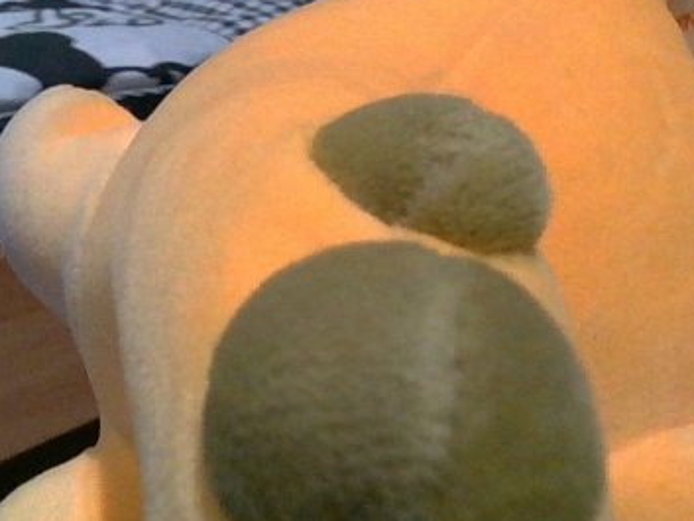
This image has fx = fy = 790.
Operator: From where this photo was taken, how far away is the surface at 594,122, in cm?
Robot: 11.7 cm
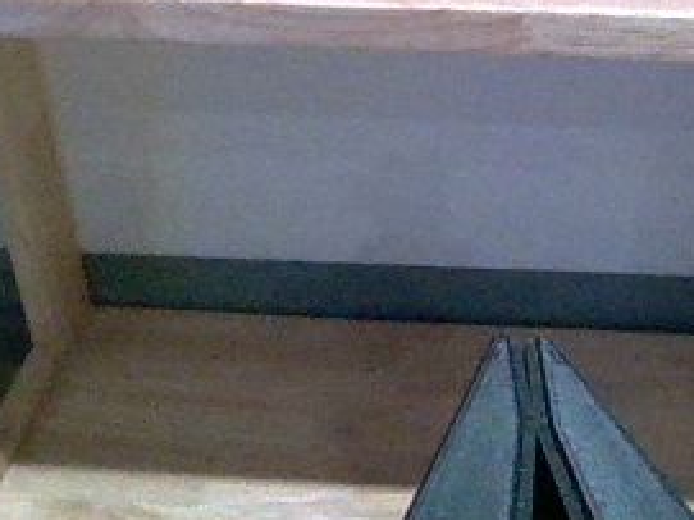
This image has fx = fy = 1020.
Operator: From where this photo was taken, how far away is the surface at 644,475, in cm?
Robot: 7.8 cm
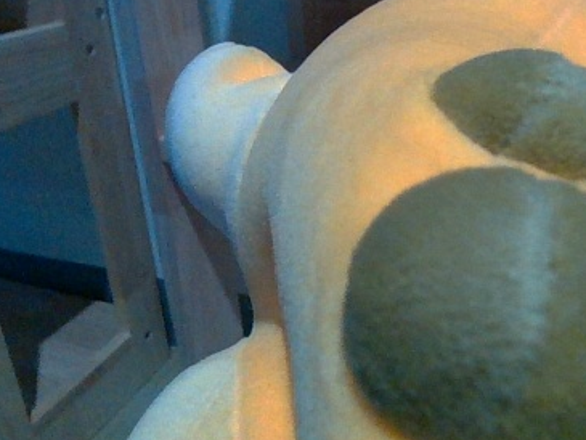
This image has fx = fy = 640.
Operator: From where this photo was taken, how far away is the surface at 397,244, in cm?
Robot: 6.1 cm
